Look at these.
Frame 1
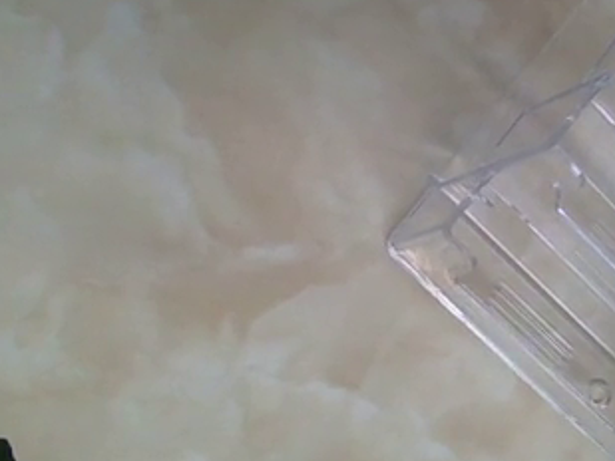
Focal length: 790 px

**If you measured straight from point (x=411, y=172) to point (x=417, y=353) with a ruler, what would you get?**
about 5.0cm

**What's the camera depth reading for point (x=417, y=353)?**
about 21.4cm

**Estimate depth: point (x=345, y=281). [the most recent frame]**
about 21.0cm

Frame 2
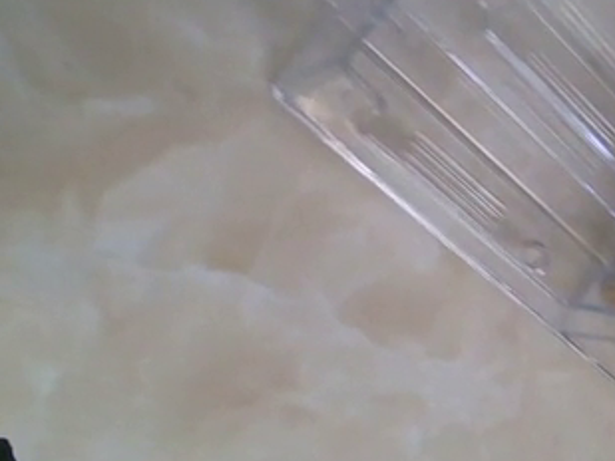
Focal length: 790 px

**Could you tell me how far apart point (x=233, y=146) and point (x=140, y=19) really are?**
about 3.2cm

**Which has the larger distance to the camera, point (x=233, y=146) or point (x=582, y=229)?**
point (x=582, y=229)

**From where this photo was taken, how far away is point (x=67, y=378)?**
about 16.3cm

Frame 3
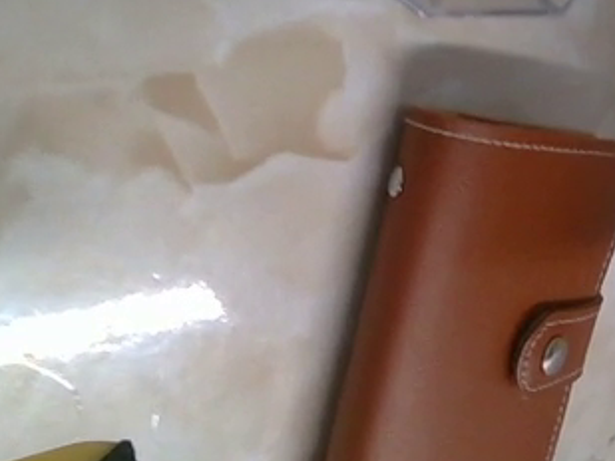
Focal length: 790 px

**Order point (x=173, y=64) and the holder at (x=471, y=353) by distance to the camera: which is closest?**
point (x=173, y=64)

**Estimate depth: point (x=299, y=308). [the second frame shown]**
about 17.8cm

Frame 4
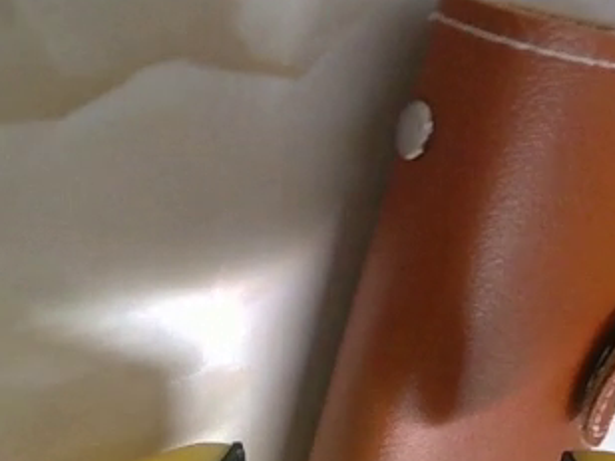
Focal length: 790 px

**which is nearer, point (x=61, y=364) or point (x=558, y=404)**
point (x=61, y=364)

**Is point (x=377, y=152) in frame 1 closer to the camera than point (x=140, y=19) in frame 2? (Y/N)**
N

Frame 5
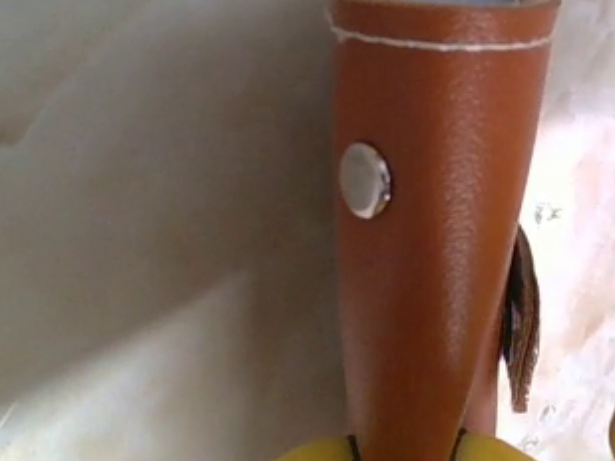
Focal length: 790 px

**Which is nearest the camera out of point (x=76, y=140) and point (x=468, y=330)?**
point (x=468, y=330)

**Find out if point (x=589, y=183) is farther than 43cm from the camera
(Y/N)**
N

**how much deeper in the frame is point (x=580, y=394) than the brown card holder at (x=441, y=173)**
about 18.4cm

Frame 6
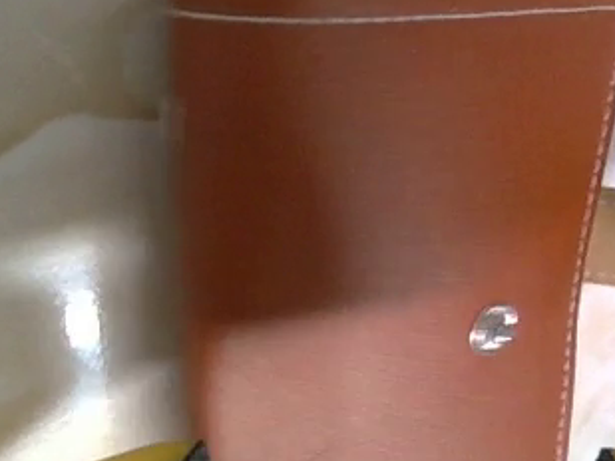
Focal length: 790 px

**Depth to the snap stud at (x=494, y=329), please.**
about 12.0cm

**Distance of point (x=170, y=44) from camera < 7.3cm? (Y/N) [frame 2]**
N

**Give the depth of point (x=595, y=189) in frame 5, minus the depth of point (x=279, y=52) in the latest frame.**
12.3cm

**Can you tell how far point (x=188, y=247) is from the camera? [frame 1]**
about 20.1cm

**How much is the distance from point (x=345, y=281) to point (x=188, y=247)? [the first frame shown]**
about 4.2cm

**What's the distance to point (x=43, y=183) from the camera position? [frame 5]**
about 9.4cm

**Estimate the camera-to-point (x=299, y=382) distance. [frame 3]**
about 16.9cm

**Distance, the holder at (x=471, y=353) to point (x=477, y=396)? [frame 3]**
about 1.4cm

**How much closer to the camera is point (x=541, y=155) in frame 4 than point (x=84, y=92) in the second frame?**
7.5cm

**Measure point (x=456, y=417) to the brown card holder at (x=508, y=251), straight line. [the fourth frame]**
about 2.4cm

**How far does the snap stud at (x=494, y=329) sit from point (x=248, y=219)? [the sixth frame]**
about 4.8cm

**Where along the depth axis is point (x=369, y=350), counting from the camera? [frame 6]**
about 10.7cm

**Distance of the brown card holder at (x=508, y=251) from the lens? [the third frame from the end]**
about 8.7cm

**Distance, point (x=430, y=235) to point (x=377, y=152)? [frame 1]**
about 2.8cm

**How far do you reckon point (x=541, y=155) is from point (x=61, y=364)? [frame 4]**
about 5.5cm

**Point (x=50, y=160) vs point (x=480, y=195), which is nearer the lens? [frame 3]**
point (x=50, y=160)

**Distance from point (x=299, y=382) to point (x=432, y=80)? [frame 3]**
about 7.0cm

